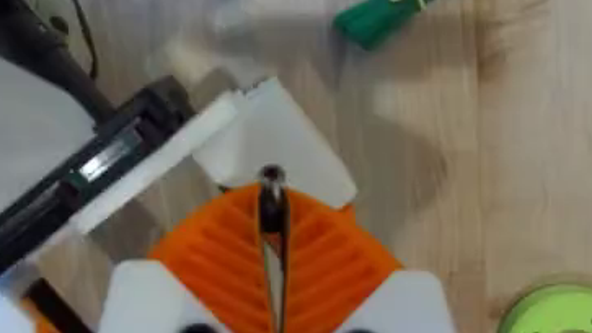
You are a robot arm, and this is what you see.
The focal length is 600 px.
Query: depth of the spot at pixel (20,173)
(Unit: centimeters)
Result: 19.2 cm
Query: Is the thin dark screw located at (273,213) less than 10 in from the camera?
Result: yes
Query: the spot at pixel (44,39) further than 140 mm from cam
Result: yes
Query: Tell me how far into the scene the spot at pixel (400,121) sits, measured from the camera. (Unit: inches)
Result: 15.5 in
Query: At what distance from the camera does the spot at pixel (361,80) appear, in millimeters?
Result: 388 mm
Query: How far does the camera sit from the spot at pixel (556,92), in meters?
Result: 0.389 m
